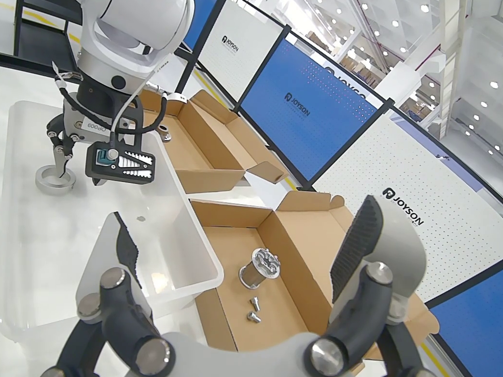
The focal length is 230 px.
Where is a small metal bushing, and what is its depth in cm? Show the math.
Position in the image: (264, 266)
Endpoints: (247, 288), (272, 254)
Span in the image = √((272 - 247)² + (288 - 254)²) = 42 px
Real span ≈ 6.8 cm
Depth = focal length · real span / span in the image = 230 · 6.8 / 42 = 37.2 cm
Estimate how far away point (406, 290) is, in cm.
7.5
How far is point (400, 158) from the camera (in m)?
1.896
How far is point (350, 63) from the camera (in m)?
5.481
